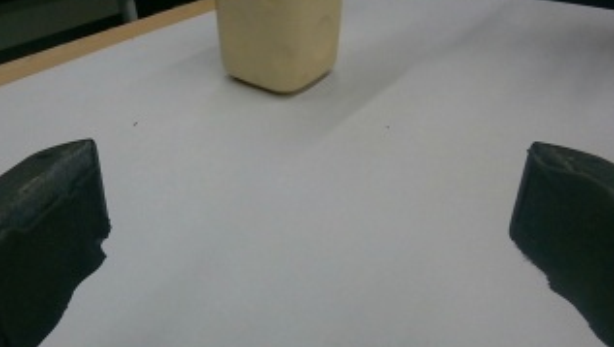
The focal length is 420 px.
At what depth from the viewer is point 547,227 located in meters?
0.073

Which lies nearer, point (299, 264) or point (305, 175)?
point (299, 264)

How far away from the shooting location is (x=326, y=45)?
0.340 metres

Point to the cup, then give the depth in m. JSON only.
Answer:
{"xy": [279, 8], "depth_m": 0.291}

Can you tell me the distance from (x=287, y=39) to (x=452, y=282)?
0.650 feet

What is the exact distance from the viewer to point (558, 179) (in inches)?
2.79

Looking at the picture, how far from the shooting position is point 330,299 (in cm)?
19.1

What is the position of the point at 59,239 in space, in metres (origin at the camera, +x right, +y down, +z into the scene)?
(-0.042, 0.011, 0.068)

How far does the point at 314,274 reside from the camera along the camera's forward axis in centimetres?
20.1

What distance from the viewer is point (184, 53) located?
0.406 meters

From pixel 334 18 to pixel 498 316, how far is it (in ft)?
0.799

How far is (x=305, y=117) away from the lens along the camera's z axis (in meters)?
0.315

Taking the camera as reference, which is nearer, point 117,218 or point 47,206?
point 47,206

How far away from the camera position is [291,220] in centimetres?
23.0

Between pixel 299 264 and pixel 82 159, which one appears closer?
pixel 82 159

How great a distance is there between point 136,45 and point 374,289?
356 millimetres

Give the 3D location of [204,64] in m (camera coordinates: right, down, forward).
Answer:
(-0.096, -0.101, 0.385)

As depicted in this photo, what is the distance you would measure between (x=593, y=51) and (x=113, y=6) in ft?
5.308
